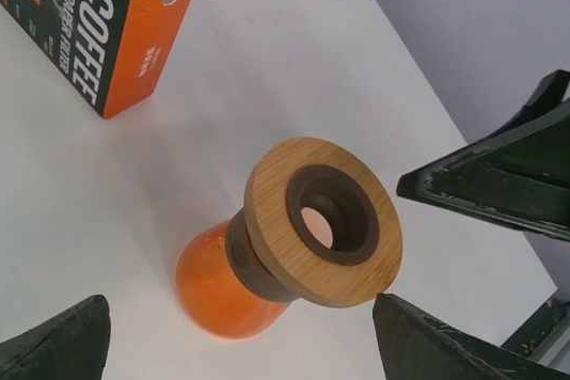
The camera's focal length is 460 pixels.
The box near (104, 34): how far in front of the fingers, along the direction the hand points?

0.218m

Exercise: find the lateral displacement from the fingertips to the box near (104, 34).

left by 0.091m

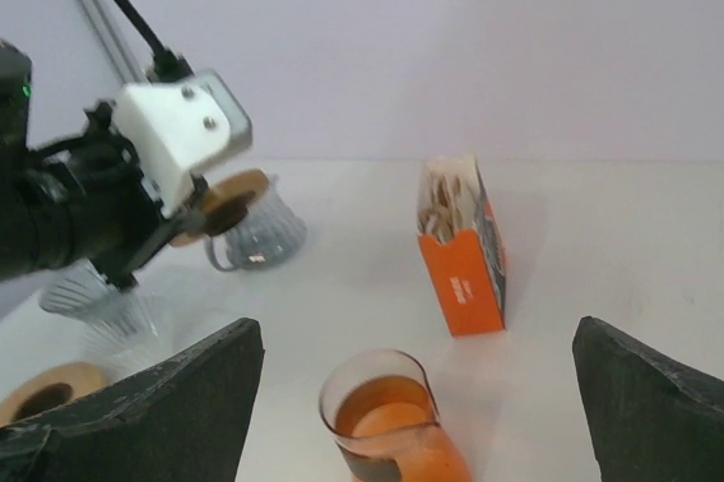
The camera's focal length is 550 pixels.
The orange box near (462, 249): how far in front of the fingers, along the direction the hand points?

0.227m

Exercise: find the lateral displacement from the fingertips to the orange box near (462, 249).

right by 0.035m

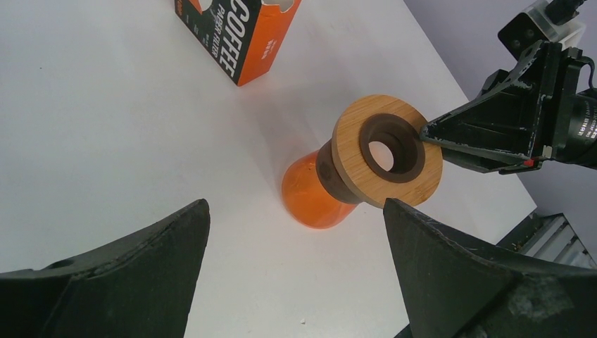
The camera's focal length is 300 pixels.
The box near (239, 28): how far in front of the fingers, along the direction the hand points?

0.232m

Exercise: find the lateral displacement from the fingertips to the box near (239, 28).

left by 0.060m

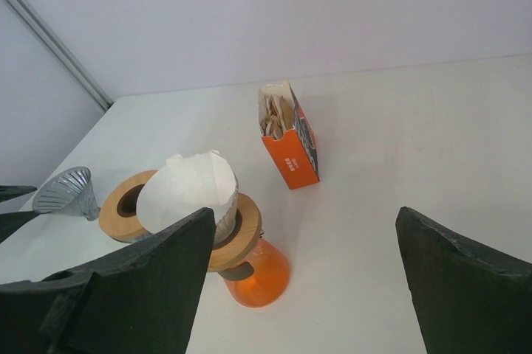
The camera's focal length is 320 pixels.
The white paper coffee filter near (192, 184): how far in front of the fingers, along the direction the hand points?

0.117m

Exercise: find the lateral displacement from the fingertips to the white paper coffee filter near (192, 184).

left by 0.117m

